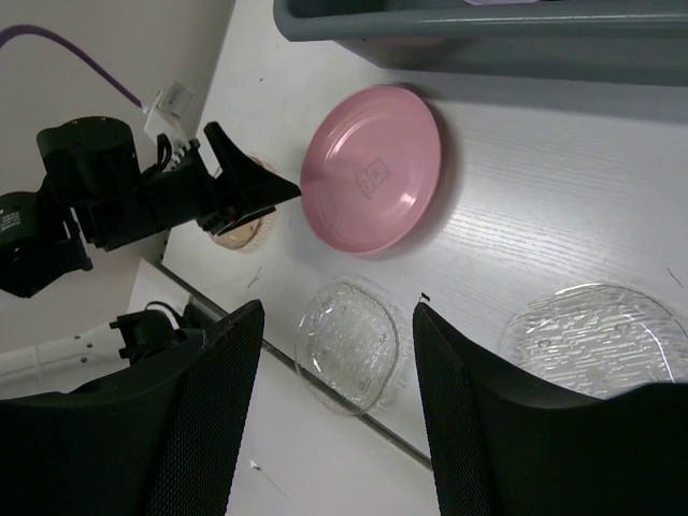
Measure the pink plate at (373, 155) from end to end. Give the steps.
True span ≈ 19.7 cm
Edges: (333, 246), (410, 92)
Span in pixels = √((410 − 333)² + (246 − 92)²) = 172 px
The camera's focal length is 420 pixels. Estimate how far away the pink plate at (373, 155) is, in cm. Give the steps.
Depth = focal length × true span / span in pixels = 420 × 19.7 / 172 = 48.1 cm
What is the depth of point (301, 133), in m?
0.592
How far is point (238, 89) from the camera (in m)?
0.699
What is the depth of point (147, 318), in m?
0.553
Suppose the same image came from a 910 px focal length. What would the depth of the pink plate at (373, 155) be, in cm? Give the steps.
Depth = focal length × true span / span in pixels = 910 × 19.7 / 172 = 104.2 cm
